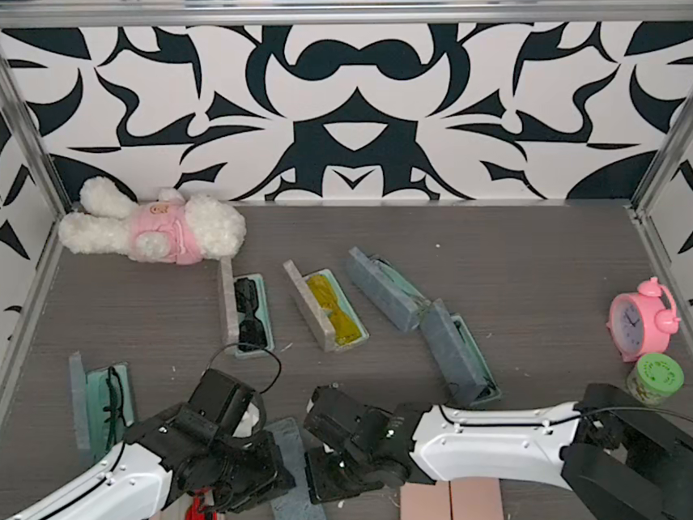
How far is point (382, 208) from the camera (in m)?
1.276
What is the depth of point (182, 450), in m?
0.612
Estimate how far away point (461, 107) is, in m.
1.111
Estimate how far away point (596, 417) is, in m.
0.500
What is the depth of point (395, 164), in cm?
120.9
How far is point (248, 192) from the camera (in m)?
1.243
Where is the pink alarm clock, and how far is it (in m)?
(641, 322), 0.944 m
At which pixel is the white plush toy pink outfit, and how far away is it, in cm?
(184, 231), 106.9 cm
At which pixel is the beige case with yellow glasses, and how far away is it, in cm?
(329, 311), 105.0 cm
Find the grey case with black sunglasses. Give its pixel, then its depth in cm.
(247, 325), 103.0 cm
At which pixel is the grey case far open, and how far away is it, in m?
(406, 306), 0.981 m
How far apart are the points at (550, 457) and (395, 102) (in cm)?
74.3
